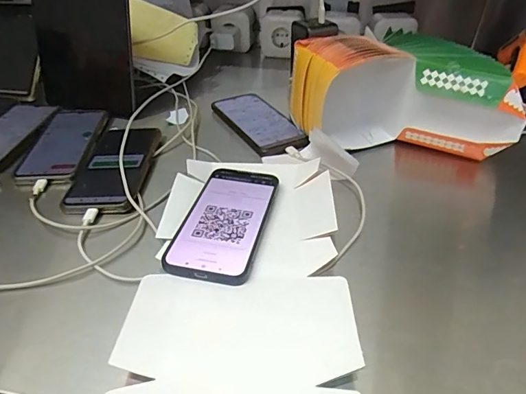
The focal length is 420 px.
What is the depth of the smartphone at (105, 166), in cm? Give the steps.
Edge pixels: (62, 211), (159, 129)
Real size parallel to the image plane ≈ 15.5 cm
Apparent size = √((159 - 62)² + (211 - 129)²) = 127 px
Distance from the camera = focal length · real size / apparent size = 420 · 15.5 / 127 = 51.3 cm
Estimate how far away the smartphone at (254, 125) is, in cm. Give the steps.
Edge pixels: (211, 104), (307, 144)
Real size parallel to the image plane ≈ 15.0 cm
Apparent size = √((307 - 211)² + (144 - 104)²) = 104 px
Distance from the camera = focal length · real size / apparent size = 420 · 15.0 / 104 = 60.6 cm
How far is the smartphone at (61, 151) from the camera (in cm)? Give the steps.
Edge pixels: (15, 181), (106, 113)
Real size parallel to the image plane ≈ 15.3 cm
Apparent size = √((106 - 15)² + (181 - 113)²) = 114 px
Distance from the camera = focal length · real size / apparent size = 420 · 15.3 / 114 = 56.4 cm
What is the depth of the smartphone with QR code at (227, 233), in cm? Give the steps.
Edge pixels: (237, 169), (200, 280)
Real size parallel to the image plane ≈ 11.8 cm
Apparent size = √((237 - 200)² + (280 - 169)²) = 117 px
Distance from the camera = focal length · real size / apparent size = 420 · 11.8 / 117 = 42.4 cm
